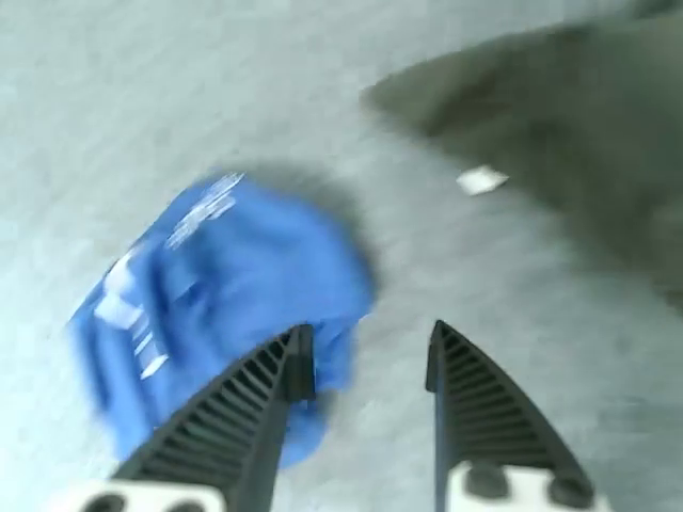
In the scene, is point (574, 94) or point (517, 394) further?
point (574, 94)

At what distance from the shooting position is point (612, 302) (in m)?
0.255

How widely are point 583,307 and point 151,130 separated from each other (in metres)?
0.281

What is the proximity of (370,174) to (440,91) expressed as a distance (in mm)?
60

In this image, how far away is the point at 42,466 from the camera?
336 millimetres

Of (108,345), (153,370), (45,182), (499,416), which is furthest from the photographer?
(45,182)

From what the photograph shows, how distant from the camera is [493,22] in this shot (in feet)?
0.879

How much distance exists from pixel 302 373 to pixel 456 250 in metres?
0.172

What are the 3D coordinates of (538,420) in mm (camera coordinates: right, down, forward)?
(37, 31, 91)

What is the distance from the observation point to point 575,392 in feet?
0.851

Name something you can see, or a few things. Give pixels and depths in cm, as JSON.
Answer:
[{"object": "blue shirt", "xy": [215, 289], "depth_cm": 24.9}, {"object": "olive shirt", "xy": [566, 118], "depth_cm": 26.0}]

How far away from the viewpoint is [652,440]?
0.824ft

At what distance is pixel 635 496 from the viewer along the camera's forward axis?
0.830 feet

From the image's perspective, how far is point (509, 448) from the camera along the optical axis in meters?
0.085

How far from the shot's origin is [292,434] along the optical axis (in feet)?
0.835

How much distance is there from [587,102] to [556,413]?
0.167m

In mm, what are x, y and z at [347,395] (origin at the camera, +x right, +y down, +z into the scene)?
(5, 82, 286)
